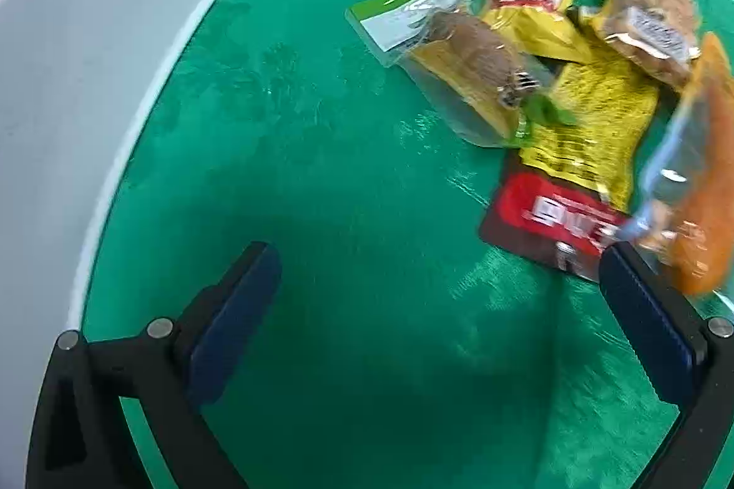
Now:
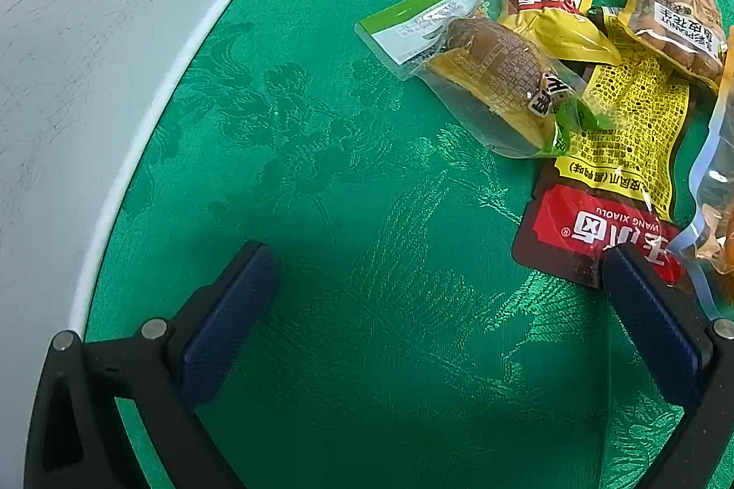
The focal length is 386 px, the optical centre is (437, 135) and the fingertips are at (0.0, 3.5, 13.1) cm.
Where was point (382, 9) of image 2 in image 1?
out of view
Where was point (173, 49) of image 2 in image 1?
[174, 27]
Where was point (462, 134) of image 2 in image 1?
[437, 120]
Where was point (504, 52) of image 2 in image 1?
[480, 48]
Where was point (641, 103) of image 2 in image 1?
[608, 102]
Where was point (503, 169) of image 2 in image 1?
[472, 154]
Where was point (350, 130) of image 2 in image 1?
[337, 110]
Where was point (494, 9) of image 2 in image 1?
[477, 2]
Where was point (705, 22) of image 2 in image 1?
[678, 29]
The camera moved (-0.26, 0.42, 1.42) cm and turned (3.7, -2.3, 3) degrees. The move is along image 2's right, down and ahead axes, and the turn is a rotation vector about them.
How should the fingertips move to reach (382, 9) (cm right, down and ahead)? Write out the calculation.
Match in image 1: out of view, so can't triangulate
Estimated depth: about 19.0 cm
Right of the camera: about -2.8 cm
Down from the camera: about -6.5 cm
Offset = (right, down, depth) - fingertips = (-2.8, -6.5, 19.0) - (0.0, 3.5, 13.1) = (-2.8, -10.0, 5.9) cm
Between the fingers? no
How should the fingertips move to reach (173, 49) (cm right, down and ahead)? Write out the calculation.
Match in image 1: (174, 27)
Lens distortion: too large to triangulate
Estimated depth: about 14.7 cm
Right of the camera: about -12.5 cm
Down from the camera: about -4.1 cm
Offset = (right, down, depth) - fingertips = (-12.5, -4.1, 14.7) - (0.0, 3.5, 13.1) = (-12.5, -7.6, 1.6) cm
Between the fingers? no
